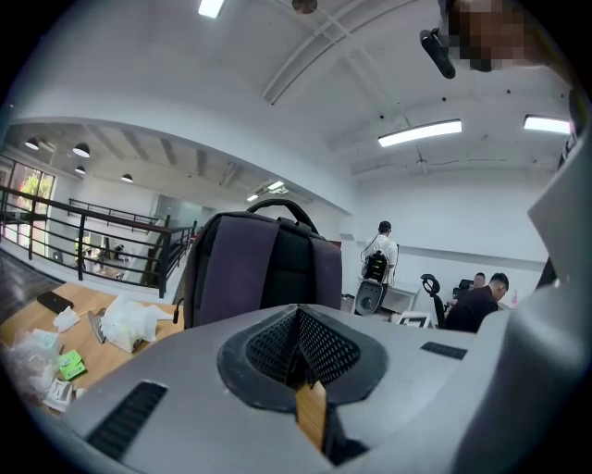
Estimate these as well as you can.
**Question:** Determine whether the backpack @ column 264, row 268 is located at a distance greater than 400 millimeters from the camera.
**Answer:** no

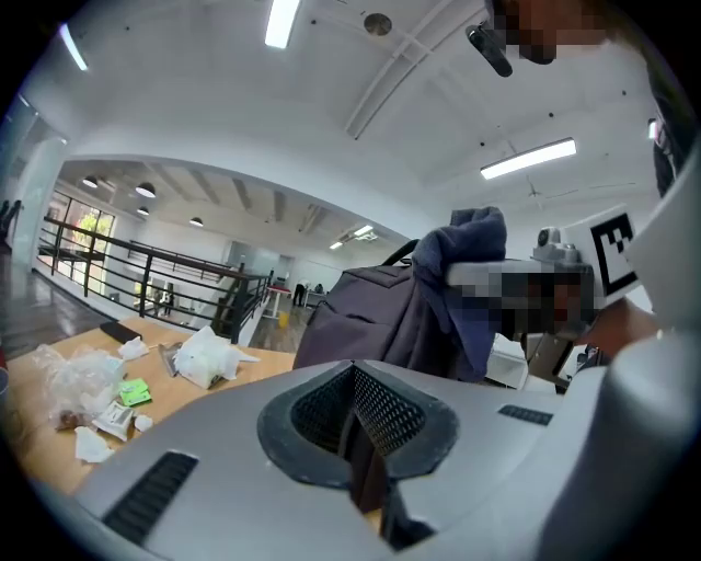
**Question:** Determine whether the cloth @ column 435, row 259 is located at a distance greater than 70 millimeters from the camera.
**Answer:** yes

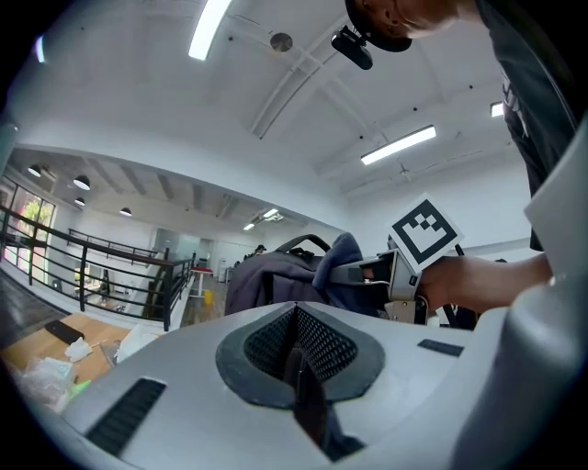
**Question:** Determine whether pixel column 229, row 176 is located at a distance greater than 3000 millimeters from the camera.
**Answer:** no

